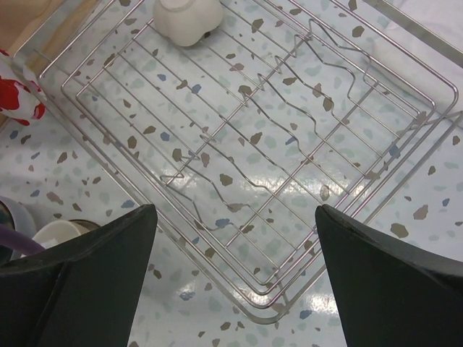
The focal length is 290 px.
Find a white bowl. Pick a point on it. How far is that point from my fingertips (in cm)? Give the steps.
Where the fingertips would meet: pixel (234, 212), depth ≈ 14.9 cm
White bowl: pixel (182, 21), depth ≈ 36.4 cm
Ahead = object depth - fingertip depth = 36.4 - 14.9 = 21.5 cm
Right of the fingertips ≈ -6.9 cm
Down from the fingertips ≈ -22.0 cm
Distance = √(ahead² + right² + down²) = √(21.5² + (-6.9)² + (-22.0)²) = 31.5 cm
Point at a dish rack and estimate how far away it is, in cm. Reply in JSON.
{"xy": [270, 121], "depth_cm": 38.3}
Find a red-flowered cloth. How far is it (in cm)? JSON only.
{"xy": [19, 105], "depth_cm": 30.7}
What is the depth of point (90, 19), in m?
0.450
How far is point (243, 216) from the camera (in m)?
0.370
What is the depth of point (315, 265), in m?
0.348
